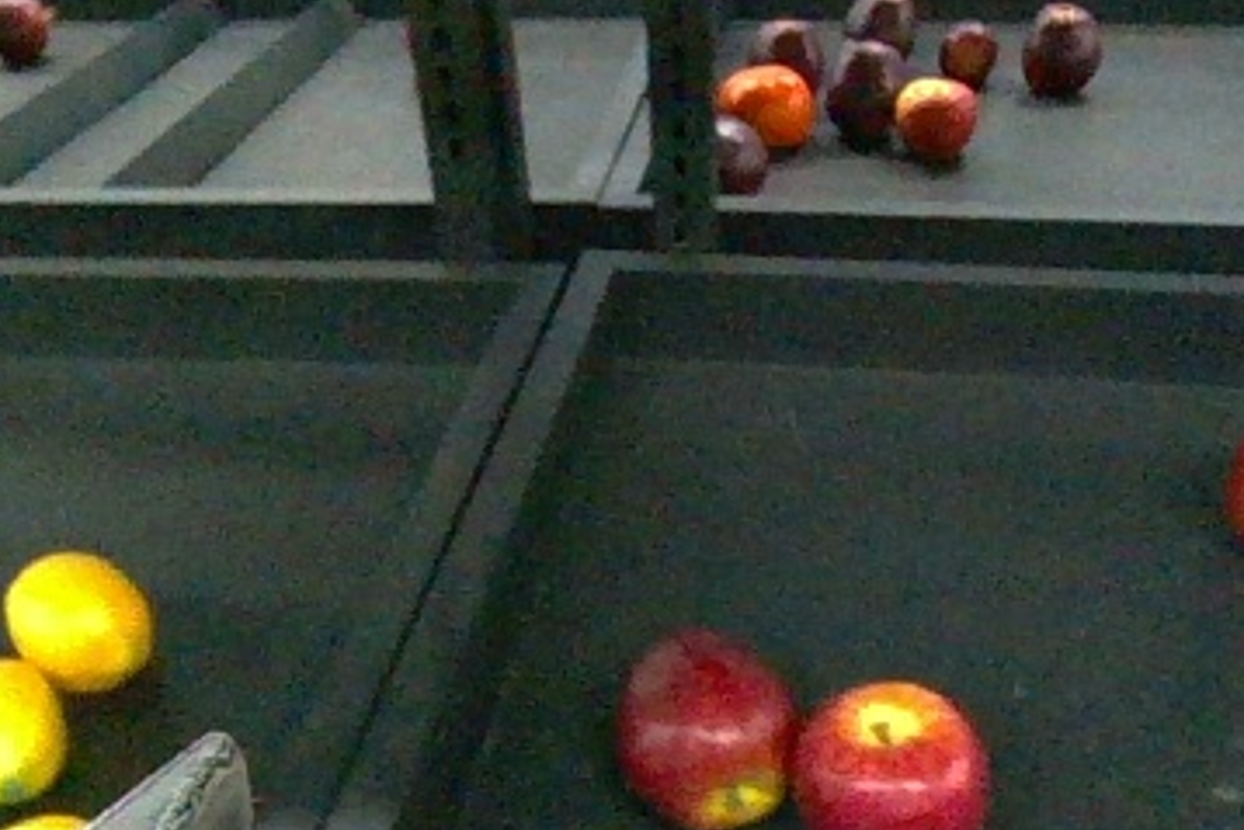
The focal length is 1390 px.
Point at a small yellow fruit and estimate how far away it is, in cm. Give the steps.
Location: (81, 623)
Opposite edges: (26, 567), (134, 675)
Size in pixels = sqrt((134 - 26)^2 + (675 - 567)^2) = 153 px
Physical size: about 7.9 cm
Distance = focal length * physical size / size in pixels = 1390 * 7.9 / 153 = 71.8 cm
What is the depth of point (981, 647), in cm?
73.5
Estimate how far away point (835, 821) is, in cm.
57.6
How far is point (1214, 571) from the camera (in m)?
0.787
